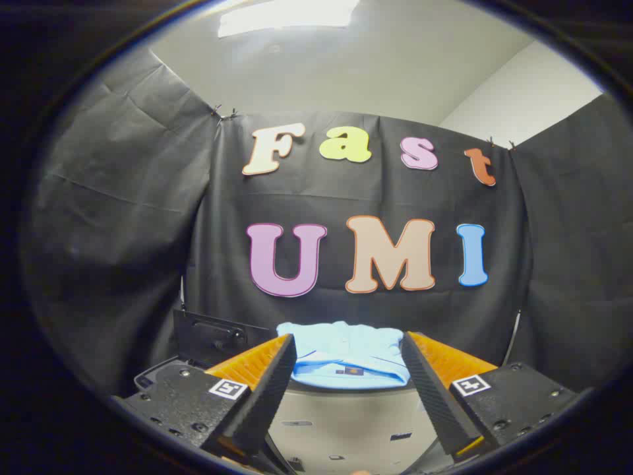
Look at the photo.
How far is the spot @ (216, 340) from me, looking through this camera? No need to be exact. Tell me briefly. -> Looks like 47 cm.
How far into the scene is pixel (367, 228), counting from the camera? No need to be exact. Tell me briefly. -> Depth: 70 cm.
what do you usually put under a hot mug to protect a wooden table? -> a coaster
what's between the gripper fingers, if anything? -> a folded light blue cloth item
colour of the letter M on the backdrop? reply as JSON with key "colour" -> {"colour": "tan"}
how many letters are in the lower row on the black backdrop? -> There are three letters in the lower row.
